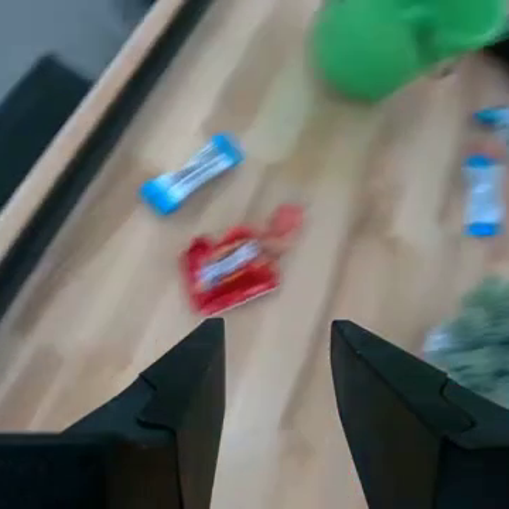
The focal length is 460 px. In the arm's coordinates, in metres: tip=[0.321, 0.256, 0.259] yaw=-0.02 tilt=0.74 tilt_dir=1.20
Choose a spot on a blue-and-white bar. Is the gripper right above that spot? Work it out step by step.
Blue-and-white bar: at (194, 170)
Spot straight below the gripper: (152, 393)
Error right in the picture ≈ 0.023 m
Error up in the picture ≈ 0.183 m
Picture right, in the arm's axes = (cos(yaw), sin(yaw)) = (cos(-0.02), sin(-0.02)) = (1.000, -0.020)
Picture up, in the arm's axes = (-sin(yaw), cos(yaw)) = (0.020, 1.000)
Move = error right × picture right + error up × picture up = 0.023 × (1.000, -0.020) + 0.183 × (0.020, 1.000) = (0.027, 0.183) m
Target = tip + move = (0.321, 0.256) + (0.027, 0.183) = (0.348, 0.439) m
Length of the move = √(0.027² + 0.183²) = 0.185 m
Lined up (within 0.02 m)? 0.185 ≥ 0.02, so no
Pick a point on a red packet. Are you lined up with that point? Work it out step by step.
Red packet: at (232, 269)
Spot straight below the gripper: (152, 393)
Error right in the picture ≈ 0.058 m
Error up in the picture ≈ 0.098 m
Picture right, in the arm's axes = (cos(yaw), sin(yaw)) = (cos(-0.02), sin(-0.02)) = (1.000, -0.020)
Picture up, in the arm's axes = (-sin(yaw), cos(yaw)) = (0.020, 1.000)
Move = error right × picture right + error up × picture up = 0.058 × (1.000, -0.020) + 0.098 × (0.020, 1.000) = (0.060, 0.097) m
Target = tip + move = (0.321, 0.256) + (0.060, 0.097) = (0.381, 0.353) m
Length of the move = √(0.060² + 0.097²) = 0.114 m
Lined up (within 0.02 m)? 0.114 ≥ 0.02, so no
